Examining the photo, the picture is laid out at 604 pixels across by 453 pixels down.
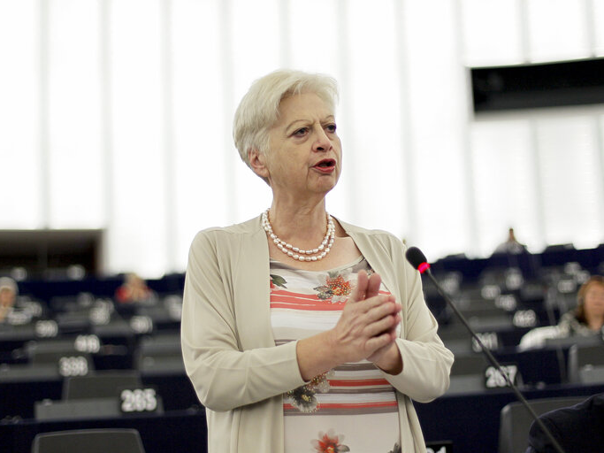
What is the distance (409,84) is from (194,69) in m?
4.93

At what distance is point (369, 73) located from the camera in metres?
19.0

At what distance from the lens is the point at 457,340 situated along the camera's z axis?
6308 mm

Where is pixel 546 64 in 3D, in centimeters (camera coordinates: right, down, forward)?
(531, -353, 1805)

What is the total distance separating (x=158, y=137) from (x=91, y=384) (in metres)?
13.8

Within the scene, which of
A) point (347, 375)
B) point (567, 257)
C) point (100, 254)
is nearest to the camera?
point (347, 375)

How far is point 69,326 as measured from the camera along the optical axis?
902 centimetres

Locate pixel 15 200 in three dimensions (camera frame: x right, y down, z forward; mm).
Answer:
(-6020, -548, 17321)

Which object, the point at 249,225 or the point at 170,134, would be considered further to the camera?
the point at 170,134

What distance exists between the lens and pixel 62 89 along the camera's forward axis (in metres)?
17.8

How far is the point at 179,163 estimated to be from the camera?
18008 millimetres

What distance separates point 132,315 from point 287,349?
9.68 m

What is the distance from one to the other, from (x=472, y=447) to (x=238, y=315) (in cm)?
231

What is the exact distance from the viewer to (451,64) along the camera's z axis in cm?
1919

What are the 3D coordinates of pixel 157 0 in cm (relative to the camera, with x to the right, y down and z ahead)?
(-322, -505, 1846)

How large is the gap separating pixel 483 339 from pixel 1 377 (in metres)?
3.53

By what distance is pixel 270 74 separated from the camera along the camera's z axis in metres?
1.85

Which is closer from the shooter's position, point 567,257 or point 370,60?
point 567,257

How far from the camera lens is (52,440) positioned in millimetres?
2916

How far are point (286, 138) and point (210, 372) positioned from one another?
54 centimetres

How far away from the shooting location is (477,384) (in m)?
4.49

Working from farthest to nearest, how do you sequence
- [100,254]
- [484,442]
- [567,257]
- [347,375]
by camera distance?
[100,254] > [567,257] > [484,442] > [347,375]
